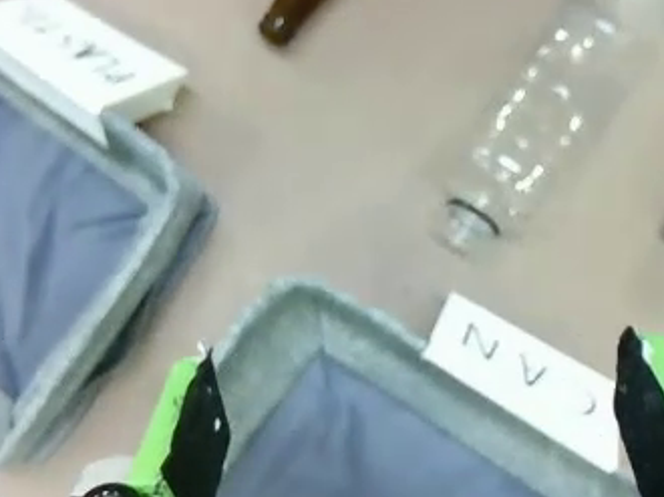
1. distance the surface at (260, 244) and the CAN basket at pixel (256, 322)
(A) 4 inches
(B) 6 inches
A
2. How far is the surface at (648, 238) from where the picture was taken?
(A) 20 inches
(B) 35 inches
A
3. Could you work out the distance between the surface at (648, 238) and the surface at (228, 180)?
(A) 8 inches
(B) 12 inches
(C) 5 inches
B
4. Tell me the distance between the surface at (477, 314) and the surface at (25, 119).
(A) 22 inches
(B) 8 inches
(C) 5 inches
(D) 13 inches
D
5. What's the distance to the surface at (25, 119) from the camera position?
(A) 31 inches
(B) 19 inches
B
